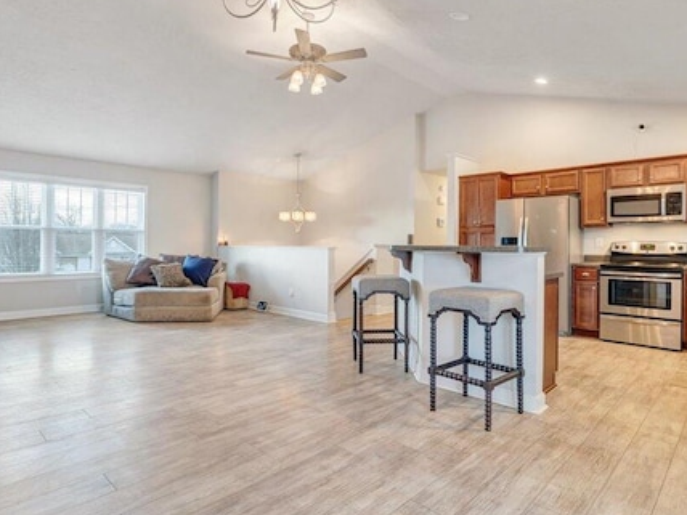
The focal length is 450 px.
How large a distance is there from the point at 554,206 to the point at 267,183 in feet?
18.0

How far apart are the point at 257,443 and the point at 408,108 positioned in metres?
6.23

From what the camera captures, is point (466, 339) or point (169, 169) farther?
point (169, 169)

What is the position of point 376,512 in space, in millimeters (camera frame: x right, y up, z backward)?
(135, -1049, -1887)

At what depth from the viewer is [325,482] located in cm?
212

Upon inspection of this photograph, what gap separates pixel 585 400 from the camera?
3241mm

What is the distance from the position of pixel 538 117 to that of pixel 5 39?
246 inches

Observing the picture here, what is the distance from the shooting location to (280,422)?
2.81 meters

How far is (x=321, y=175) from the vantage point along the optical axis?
9.17 m

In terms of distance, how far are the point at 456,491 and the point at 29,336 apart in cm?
529

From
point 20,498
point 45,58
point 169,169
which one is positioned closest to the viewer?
point 20,498

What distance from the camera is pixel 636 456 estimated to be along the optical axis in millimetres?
2398

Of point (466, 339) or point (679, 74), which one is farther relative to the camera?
point (679, 74)

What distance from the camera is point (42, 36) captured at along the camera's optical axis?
4265 mm

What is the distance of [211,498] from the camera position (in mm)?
1981

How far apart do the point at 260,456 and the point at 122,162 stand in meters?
6.40

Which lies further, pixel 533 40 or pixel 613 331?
pixel 613 331

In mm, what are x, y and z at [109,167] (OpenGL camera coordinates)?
(-3792, 1465, -7278)

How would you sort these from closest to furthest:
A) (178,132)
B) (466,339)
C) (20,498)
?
1. (20,498)
2. (466,339)
3. (178,132)

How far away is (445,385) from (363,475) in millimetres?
1470

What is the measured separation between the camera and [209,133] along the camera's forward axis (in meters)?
6.82

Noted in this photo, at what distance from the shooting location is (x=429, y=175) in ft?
26.2

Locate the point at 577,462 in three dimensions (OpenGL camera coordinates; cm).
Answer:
(118, -104, -232)
